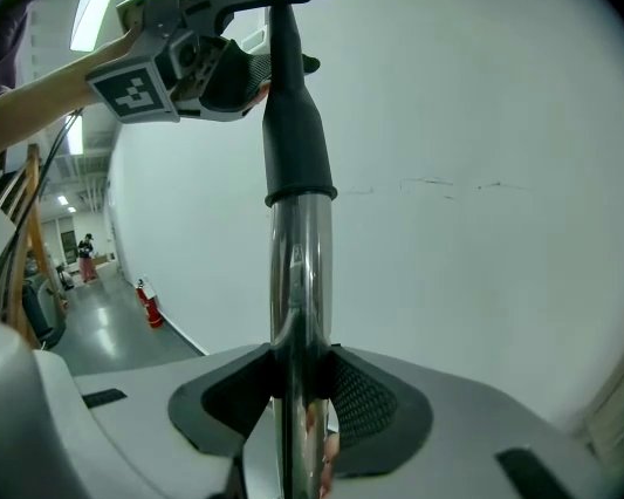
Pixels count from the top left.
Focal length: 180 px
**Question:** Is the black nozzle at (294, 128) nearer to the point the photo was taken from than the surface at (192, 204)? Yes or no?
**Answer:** yes

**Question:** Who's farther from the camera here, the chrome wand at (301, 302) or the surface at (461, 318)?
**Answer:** the surface at (461, 318)

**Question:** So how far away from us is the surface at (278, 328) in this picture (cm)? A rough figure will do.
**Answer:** 9 cm

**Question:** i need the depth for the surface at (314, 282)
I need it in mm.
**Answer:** 95 mm

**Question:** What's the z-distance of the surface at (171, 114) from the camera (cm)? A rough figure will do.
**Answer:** 10 cm

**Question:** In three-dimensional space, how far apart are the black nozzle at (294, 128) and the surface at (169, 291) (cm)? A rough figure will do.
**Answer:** 127 cm

